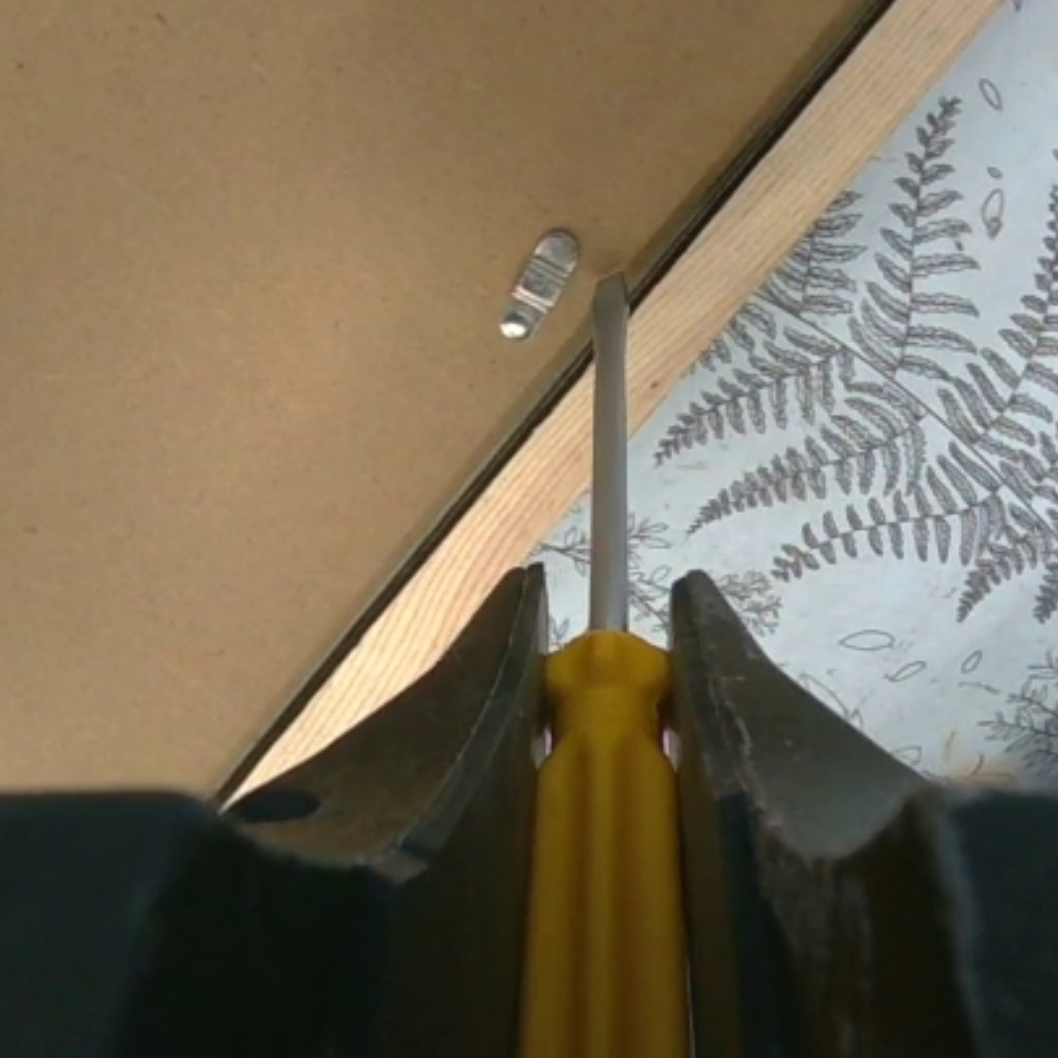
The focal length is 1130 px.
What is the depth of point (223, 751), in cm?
24.5
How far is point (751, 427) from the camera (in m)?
0.24
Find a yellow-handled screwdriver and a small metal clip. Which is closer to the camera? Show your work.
Yellow-handled screwdriver: at (607, 936), depth ≈ 9.8 cm
Small metal clip: at (552, 259), depth ≈ 21.2 cm
Comparison: 9.8 < 21.2
Closer to the camera: yellow-handled screwdriver
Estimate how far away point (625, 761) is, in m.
0.11
